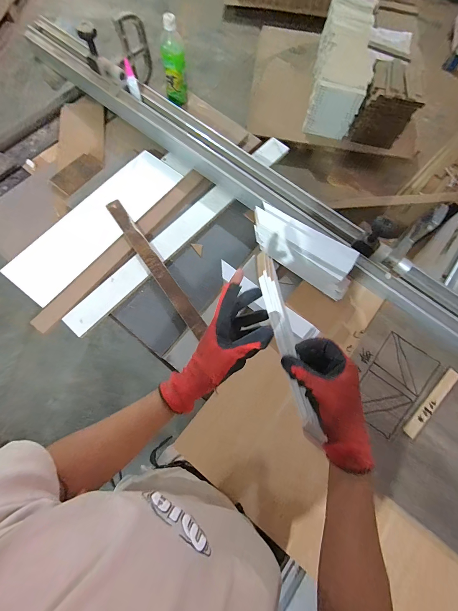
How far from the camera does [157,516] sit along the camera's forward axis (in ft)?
0.74

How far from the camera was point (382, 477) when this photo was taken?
53.5 centimetres

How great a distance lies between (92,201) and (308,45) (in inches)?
85.00

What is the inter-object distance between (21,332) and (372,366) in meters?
1.69

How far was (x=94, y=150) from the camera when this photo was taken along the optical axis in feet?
2.60

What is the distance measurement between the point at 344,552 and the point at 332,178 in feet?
6.75

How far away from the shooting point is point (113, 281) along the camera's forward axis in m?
0.67

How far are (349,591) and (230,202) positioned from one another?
760 millimetres

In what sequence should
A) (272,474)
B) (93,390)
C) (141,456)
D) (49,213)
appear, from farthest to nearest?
1. (93,390)
2. (49,213)
3. (141,456)
4. (272,474)

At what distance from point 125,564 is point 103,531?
1.00 inches

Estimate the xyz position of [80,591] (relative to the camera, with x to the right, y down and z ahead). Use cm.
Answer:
(-8.3, 16.0, 15.4)

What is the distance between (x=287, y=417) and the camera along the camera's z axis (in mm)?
556

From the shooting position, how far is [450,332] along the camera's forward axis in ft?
1.99

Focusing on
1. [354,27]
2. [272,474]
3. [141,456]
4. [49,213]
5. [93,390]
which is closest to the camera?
[272,474]

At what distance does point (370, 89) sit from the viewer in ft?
5.00

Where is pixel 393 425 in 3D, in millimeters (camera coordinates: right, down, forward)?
(337, 246, 562)

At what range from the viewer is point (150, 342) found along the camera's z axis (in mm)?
649

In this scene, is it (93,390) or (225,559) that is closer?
(225,559)

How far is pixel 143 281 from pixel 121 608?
585 mm

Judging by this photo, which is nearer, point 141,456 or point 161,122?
point 141,456

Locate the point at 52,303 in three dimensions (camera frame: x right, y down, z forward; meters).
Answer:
(-0.412, -0.005, 0.641)

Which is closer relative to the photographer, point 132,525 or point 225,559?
point 132,525

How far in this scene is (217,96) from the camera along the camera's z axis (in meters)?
1.97
